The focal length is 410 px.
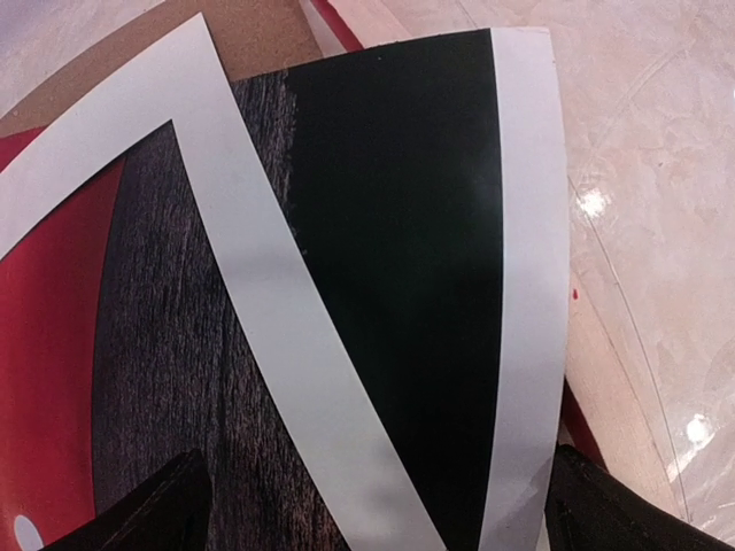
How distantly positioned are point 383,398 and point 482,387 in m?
0.026

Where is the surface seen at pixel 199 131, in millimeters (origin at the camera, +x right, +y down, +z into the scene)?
(-59, -51, 128)

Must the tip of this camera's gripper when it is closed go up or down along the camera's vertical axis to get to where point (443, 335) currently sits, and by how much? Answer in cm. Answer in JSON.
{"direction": "up", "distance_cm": 3.6}

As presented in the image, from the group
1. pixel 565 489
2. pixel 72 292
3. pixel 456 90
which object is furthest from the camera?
pixel 72 292

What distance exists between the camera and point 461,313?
9.8 cm

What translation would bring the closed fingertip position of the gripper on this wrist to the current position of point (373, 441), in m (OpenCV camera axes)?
(0.000, -0.007, 0.007)

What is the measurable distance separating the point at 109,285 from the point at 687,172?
210 millimetres

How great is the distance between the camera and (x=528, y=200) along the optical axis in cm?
9.5

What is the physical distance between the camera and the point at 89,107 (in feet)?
0.470

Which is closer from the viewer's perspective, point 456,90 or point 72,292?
point 456,90

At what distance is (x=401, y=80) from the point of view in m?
0.107

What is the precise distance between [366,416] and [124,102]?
0.509 feet

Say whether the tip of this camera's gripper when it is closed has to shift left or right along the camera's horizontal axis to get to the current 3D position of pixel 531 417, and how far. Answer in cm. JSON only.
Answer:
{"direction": "right", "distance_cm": 3.9}

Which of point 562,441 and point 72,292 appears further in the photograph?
point 72,292

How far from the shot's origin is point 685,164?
0.364 ft

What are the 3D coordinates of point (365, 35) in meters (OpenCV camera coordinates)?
(-0.001, -0.075, 0.111)

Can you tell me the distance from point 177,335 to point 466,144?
103 mm

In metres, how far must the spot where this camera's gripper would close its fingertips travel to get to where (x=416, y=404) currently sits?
0.022

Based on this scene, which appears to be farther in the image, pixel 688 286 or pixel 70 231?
pixel 70 231

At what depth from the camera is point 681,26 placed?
0.397ft

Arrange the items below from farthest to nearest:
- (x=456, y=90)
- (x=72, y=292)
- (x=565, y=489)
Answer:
1. (x=72, y=292)
2. (x=456, y=90)
3. (x=565, y=489)

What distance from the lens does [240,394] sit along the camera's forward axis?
112 millimetres

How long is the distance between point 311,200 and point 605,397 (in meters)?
0.094

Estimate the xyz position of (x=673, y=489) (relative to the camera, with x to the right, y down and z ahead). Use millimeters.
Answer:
(99, 69, 93)

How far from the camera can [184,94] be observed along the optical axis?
13.4 cm

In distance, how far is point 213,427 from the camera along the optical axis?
0.365 ft

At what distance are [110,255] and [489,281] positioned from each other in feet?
0.415
